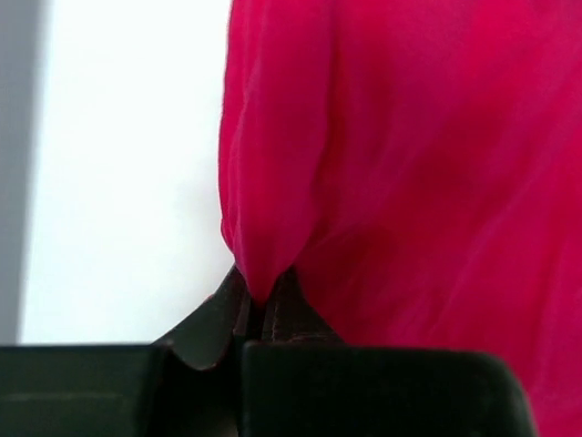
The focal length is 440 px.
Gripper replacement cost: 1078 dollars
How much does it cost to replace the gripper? Replacing the gripper costs 1078 dollars.
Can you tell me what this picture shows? A close-up view of a black gripper at the bottom edge holding a bright pinkish-red cloth in front of a white and grey background.
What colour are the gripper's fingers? The gripper's fingers are black.
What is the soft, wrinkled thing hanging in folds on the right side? A piece of cloth.
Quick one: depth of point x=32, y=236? 320 millimeters
